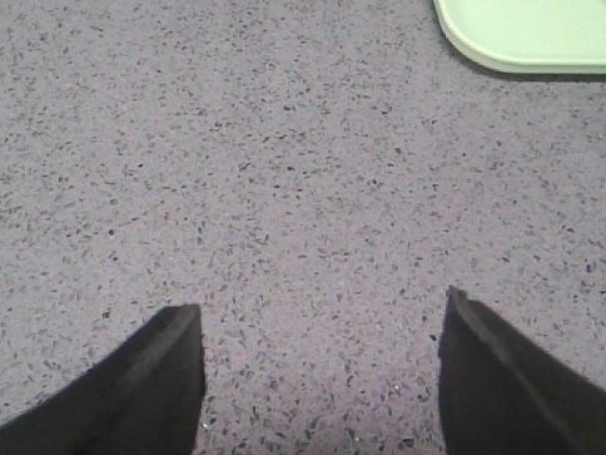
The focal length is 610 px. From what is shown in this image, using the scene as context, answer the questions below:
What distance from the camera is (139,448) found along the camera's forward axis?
0.088 m

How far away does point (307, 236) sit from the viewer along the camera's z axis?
0.780 ft

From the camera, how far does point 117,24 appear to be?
293 mm

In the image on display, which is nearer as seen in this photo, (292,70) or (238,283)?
(238,283)

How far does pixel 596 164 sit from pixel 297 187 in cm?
13.5

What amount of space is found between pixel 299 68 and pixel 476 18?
104 mm

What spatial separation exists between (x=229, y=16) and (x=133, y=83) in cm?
6.3

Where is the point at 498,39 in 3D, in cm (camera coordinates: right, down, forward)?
(10.0, -9.6, 30.9)

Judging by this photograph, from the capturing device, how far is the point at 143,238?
0.760 ft

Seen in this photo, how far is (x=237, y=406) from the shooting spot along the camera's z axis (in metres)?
0.202

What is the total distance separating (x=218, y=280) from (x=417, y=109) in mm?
123

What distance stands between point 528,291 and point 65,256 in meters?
0.172

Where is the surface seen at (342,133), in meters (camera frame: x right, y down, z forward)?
(0.017, -0.041, 0.268)

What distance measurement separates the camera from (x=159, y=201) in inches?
9.49

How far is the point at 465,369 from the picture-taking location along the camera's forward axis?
10.5cm

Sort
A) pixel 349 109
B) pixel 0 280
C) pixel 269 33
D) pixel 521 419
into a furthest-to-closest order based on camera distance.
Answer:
1. pixel 269 33
2. pixel 349 109
3. pixel 0 280
4. pixel 521 419

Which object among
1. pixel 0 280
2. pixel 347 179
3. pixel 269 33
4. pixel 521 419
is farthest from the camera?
pixel 269 33

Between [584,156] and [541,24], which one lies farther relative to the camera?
[541,24]

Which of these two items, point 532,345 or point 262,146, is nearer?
point 532,345

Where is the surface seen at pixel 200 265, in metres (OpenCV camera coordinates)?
(-0.037, 0.014, 0.228)

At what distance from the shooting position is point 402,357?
214 mm

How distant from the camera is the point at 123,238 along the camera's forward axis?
0.758 ft

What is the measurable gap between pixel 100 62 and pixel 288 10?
96 millimetres
